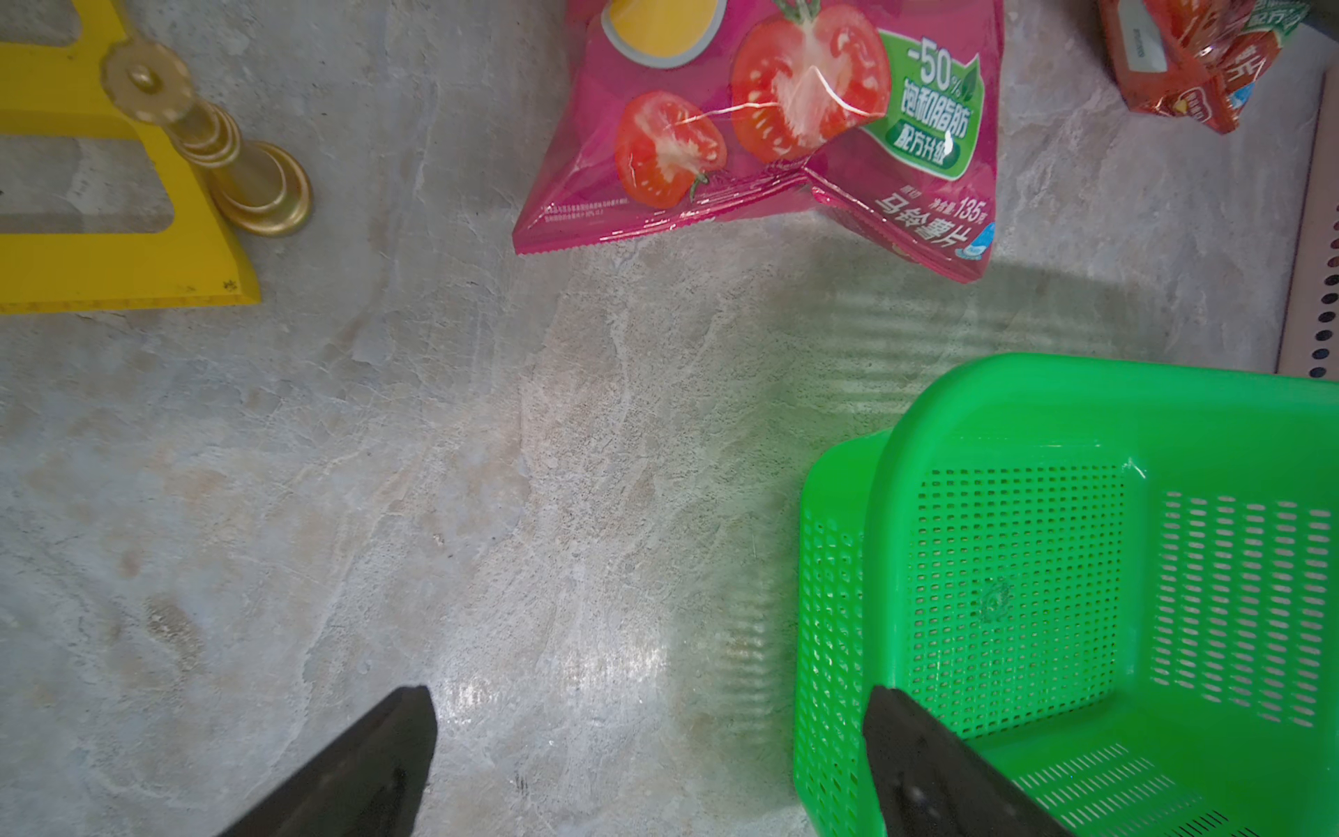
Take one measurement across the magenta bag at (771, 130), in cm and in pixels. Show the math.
Actual size ≈ 16.2 cm
Edge pixels: (562, 121), (996, 141)
Size in the image = √((996 − 562)² + (141 − 121)²) = 434 px
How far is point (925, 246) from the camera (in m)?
0.207
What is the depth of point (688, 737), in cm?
24.1
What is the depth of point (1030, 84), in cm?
29.8
